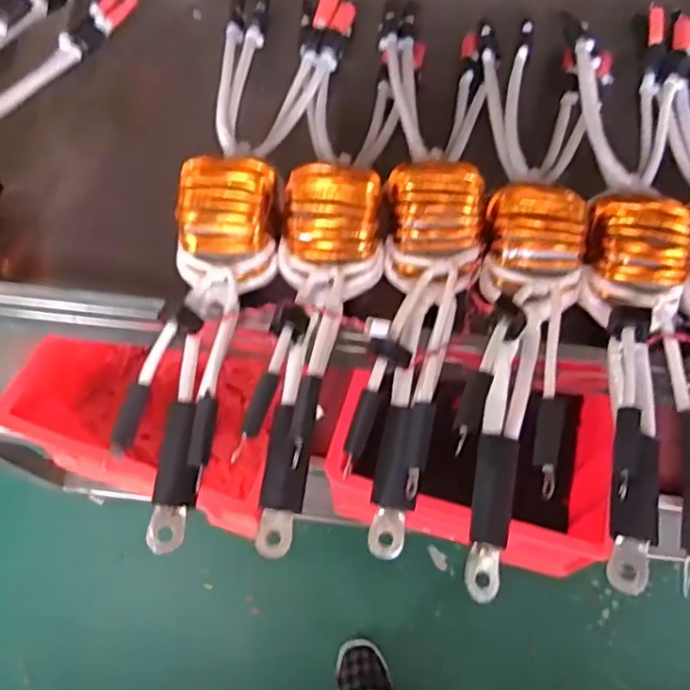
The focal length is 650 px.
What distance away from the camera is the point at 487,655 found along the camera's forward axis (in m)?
1.272

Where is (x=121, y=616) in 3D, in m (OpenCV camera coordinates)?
(-0.456, 0.556, 1.340)

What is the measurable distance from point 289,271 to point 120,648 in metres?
1.188

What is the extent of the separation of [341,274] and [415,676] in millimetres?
1077

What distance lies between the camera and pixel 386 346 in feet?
1.324

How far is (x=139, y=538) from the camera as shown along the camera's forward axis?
4.463 feet

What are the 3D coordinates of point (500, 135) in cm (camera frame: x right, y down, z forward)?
(11.7, -15.8, 48.3)

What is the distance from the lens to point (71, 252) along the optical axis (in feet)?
1.957

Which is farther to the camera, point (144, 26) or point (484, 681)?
point (484, 681)

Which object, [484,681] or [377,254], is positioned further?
[484,681]

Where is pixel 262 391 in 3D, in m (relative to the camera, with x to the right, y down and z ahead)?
(-0.049, 0.028, 0.389)

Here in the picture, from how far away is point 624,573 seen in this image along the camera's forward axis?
1.230ft

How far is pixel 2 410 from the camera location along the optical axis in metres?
0.691

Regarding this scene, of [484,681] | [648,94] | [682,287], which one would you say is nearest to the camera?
[682,287]

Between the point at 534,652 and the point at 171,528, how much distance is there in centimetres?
117.5

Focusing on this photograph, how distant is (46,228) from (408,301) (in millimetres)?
353

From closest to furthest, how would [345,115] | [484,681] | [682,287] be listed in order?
[682,287]
[345,115]
[484,681]

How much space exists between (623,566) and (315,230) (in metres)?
0.289

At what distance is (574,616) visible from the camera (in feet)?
4.324

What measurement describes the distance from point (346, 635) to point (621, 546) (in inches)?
39.73

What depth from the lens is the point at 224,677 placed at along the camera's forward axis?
4.214 feet

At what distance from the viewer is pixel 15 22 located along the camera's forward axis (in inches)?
20.15

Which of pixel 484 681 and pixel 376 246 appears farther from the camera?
pixel 484 681
